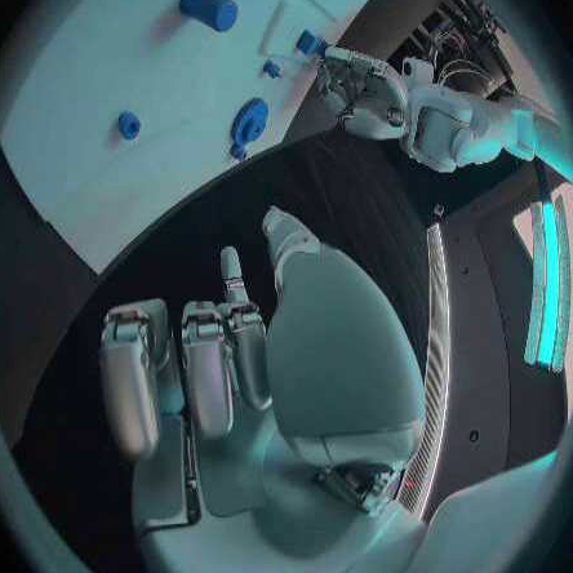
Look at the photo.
does point (158, 129) sit further than 6 cm away from the lens
Reply YES or NO. YES
does point (248, 107) sit further than 10 cm away from the lens
Reply YES or NO. YES
does point (174, 190) sit further than 12 cm away from the lens
Reply YES or NO. YES
does point (143, 152) sit further than 20 cm away from the lens
Reply YES or NO. NO
